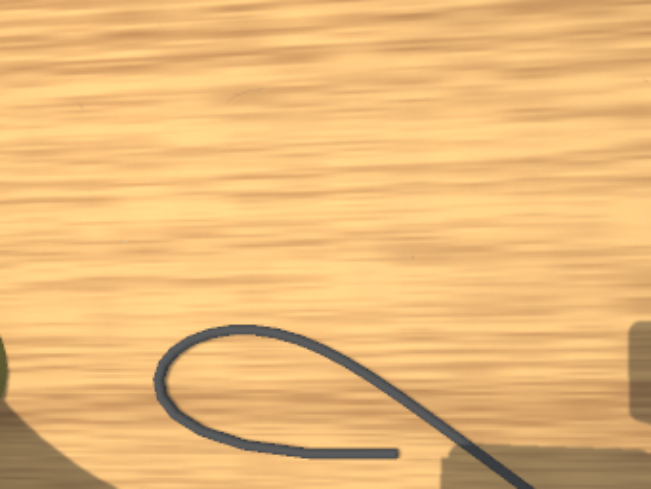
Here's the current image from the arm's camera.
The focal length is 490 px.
Question: What's the depth of point 79,256 in this frame (cm)? Use a full sentence.
Answer: The range from the camera to point 79,256 is 31.0 cm.

Question: I'd like the distance from the camera to point 90,312. Report lengths in cm. Use a full sentence.
Answer: In camera coordinates, point 90,312 has a depth of 30.7 cm.

Question: Relative to the camera, is point 516,4 nearer than point 220,125? (Y/N)
Answer: Y

Question: distance point 335,178 and point 491,243
Report lengths in cm. Use a full sentence.
Answer: Taking depth into account, point 335,178 and point 491,243 are 8.8 cm apart.

Question: How far into the scene is point 335,178, counting from the camera (cm)? Use a full sentence.
Answer: The estimated depth of point 335,178 from the camera is 27.0 cm.

Question: Let me check the distance from point 90,312 to point 220,125. Report lengths in cm. Use a full sentence.
Answer: Point 90,312 and point 220,125 sit about 12.7 cm from each other.

Question: Depth of point 361,98 from the viewer (cm)? Use a full sentence.
Answer: Point 361,98 sits 26.8 cm from the camera.

